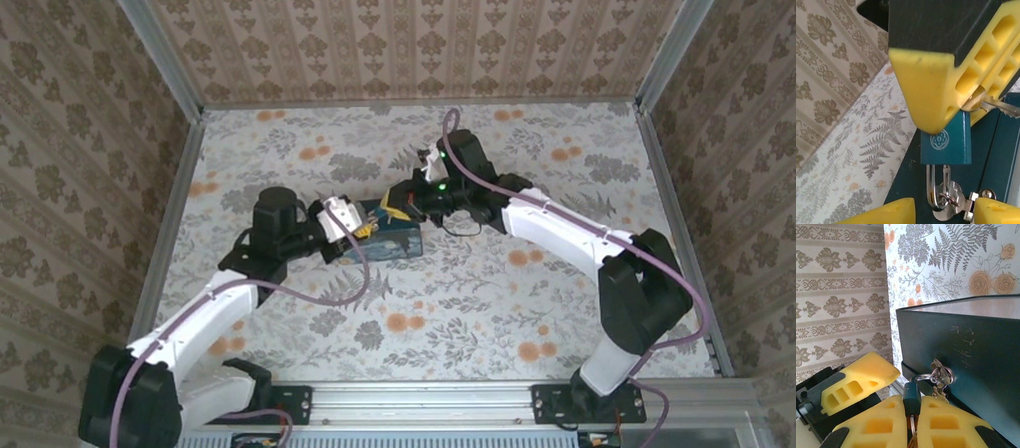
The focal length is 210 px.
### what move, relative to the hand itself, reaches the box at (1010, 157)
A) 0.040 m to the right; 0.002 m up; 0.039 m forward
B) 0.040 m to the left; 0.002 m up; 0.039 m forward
A

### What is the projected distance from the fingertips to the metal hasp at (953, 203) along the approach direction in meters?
0.019 m

